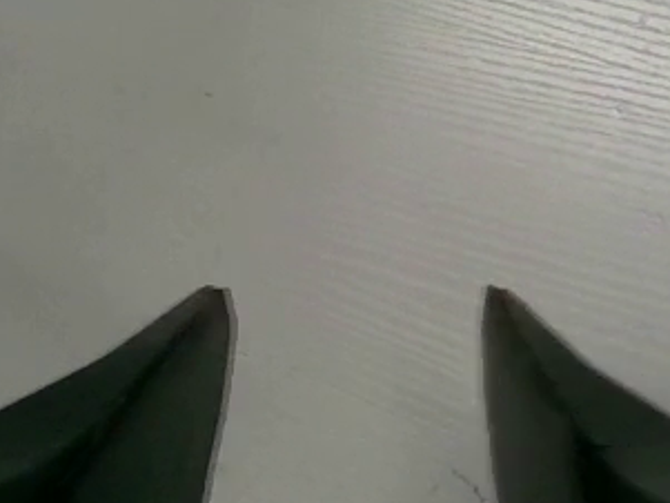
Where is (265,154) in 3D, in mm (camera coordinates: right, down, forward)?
(-27, -38, 344)

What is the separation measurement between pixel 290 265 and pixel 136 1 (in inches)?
5.27

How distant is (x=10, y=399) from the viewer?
39.7 cm

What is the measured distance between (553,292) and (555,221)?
24 mm

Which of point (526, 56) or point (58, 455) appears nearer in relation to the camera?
point (58, 455)

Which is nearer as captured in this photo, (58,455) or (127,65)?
(58,455)

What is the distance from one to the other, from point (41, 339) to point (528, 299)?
0.215 metres

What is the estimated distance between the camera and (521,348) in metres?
0.112

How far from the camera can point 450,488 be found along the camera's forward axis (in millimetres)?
311

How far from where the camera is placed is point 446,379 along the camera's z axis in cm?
31.2

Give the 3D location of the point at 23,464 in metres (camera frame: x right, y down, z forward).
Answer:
(-0.027, 0.018, 0.078)

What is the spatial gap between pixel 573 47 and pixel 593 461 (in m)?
0.242

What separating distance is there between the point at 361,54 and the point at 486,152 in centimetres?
6.2

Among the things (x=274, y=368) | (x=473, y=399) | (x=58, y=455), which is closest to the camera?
(x=58, y=455)

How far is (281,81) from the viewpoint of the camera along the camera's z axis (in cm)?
34.1

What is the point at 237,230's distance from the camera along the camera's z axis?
0.349 m

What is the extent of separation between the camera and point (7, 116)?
1.310 feet

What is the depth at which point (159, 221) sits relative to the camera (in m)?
0.364

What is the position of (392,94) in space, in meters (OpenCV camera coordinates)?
(0.022, -0.058, 0.321)

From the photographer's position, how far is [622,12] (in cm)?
28.7

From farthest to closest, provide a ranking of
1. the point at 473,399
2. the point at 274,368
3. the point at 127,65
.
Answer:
the point at 127,65
the point at 274,368
the point at 473,399

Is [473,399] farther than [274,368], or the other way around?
[274,368]

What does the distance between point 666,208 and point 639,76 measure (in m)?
0.045
